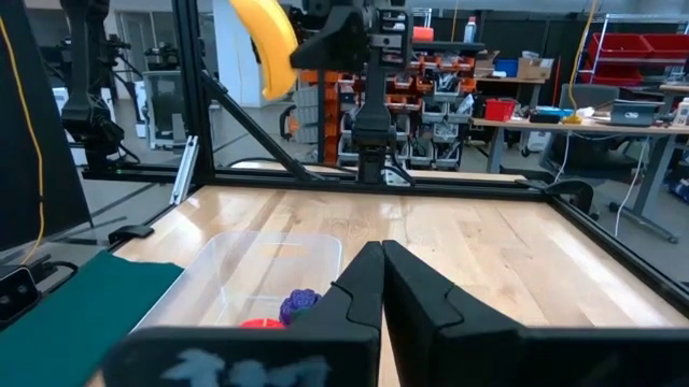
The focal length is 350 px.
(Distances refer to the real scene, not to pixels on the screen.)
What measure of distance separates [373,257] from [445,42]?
2282 mm

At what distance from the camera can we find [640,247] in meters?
2.228

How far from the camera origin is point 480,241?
54.6 cm

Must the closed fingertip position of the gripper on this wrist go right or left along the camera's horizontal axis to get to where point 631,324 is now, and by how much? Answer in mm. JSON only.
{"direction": "right", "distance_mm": 296}

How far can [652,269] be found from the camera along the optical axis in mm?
451

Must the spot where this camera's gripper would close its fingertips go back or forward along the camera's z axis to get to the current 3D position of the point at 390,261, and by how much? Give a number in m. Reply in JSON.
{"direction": "back", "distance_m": 0.021}

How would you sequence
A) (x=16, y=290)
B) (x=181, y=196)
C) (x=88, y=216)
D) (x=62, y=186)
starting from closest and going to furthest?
1. (x=16, y=290)
2. (x=181, y=196)
3. (x=62, y=186)
4. (x=88, y=216)

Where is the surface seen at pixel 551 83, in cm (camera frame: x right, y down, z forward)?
(208.1, -114.1, 352.5)

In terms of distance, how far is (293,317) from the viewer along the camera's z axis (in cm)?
31.1

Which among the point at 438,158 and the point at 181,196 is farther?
the point at 438,158

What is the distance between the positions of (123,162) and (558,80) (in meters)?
3.979

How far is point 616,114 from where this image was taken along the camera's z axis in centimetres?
217.9

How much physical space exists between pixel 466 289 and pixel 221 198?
47.7 cm

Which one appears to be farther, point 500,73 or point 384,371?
point 500,73

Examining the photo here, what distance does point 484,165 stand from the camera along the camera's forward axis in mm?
3340

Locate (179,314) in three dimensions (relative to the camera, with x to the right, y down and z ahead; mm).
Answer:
(-178, 126, 369)

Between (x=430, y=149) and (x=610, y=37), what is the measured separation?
2686mm

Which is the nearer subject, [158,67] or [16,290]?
[16,290]

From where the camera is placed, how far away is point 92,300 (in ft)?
1.219

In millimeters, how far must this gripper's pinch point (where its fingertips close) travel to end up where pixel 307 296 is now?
245

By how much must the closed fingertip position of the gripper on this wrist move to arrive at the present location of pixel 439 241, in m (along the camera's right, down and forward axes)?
(0.134, 0.053, 0.433)

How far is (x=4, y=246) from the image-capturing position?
1.878 metres

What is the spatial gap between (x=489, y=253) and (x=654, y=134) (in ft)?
7.787

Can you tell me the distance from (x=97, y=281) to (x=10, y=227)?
2.163 metres

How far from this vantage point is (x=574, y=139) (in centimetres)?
248.5

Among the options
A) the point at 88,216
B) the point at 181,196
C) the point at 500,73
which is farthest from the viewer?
the point at 500,73

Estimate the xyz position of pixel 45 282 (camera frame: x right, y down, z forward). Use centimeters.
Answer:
(-36.1, 10.4, 41.6)
